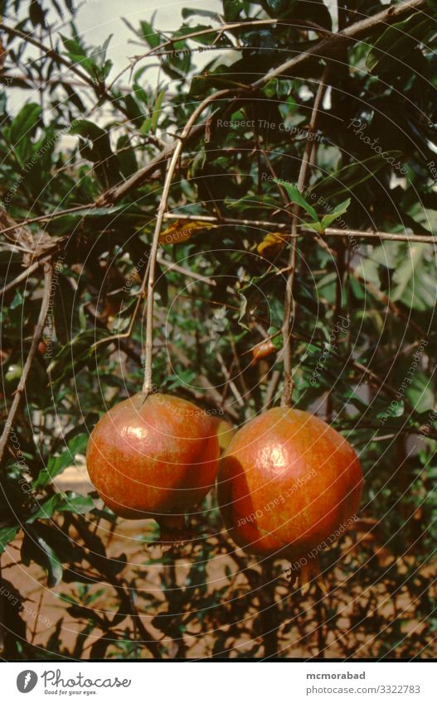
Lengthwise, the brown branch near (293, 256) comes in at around 210 millimetres.
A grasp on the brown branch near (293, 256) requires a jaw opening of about 5 millimetres.
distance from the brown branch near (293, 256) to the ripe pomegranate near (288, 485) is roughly 150 millimetres
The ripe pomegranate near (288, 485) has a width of 86 millimetres.
